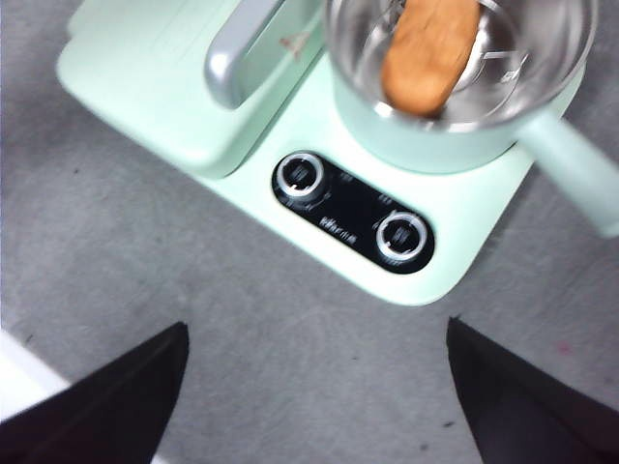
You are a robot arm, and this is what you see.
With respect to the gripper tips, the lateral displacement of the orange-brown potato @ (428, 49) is 6.4 centimeters right.
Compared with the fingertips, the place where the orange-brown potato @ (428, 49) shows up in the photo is higher.
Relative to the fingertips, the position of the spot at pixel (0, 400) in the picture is lower.
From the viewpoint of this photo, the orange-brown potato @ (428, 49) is 25.2 centimeters away.
